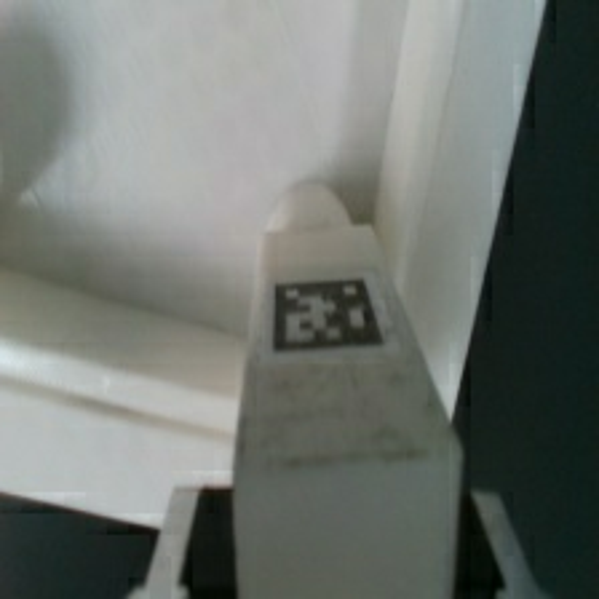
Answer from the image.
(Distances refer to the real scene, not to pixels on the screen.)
The distance from point (252,76) to point (466,164) is 64 millimetres.
Point (207,279) lies at roughly 143 millimetres from the camera.
From the lens, point (175,439) is about 127 millimetres away.
